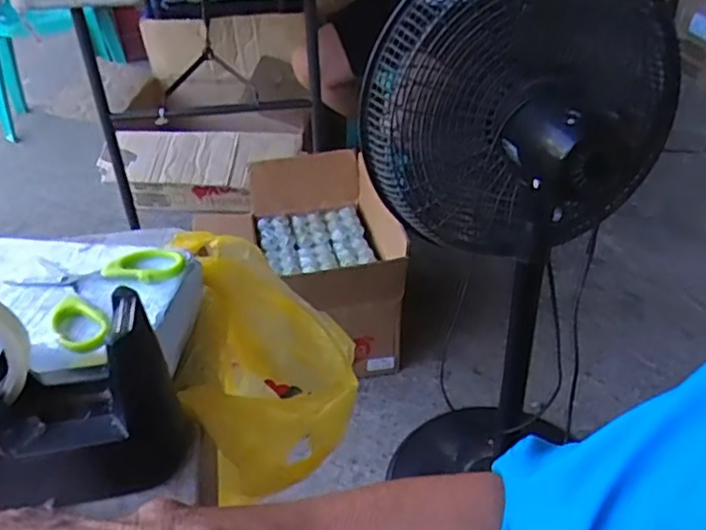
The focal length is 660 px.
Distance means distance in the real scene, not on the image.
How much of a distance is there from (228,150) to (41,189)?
684 millimetres

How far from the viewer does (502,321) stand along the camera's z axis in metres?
1.515

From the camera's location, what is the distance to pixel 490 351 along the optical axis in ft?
4.817

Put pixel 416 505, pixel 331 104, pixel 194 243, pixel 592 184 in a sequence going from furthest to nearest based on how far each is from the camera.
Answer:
pixel 331 104
pixel 592 184
pixel 194 243
pixel 416 505

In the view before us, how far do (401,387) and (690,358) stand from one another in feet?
2.041

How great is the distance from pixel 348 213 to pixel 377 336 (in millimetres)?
342

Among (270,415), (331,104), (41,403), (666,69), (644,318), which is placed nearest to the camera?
(41,403)

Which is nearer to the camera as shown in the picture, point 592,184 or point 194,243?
point 194,243

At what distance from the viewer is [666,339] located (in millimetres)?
1475

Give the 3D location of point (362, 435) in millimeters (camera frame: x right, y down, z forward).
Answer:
(19, 336, 1308)

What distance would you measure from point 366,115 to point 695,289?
1.083 meters

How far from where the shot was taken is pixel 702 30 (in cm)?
220.3

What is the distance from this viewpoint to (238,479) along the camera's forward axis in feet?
1.375

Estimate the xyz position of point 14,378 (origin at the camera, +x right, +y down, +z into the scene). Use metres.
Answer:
(-0.167, 0.056, 0.328)

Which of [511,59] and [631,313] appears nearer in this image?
[511,59]

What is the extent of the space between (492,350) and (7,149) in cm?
197.6

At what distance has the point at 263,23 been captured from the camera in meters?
2.162

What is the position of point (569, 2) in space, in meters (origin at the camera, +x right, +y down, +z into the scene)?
(0.272, -0.330, 0.836)

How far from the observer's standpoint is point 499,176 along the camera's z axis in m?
0.887

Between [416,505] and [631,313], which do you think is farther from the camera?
[631,313]

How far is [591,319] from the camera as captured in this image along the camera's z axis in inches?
58.83

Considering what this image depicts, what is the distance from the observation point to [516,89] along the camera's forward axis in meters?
0.817

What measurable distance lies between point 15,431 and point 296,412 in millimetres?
174
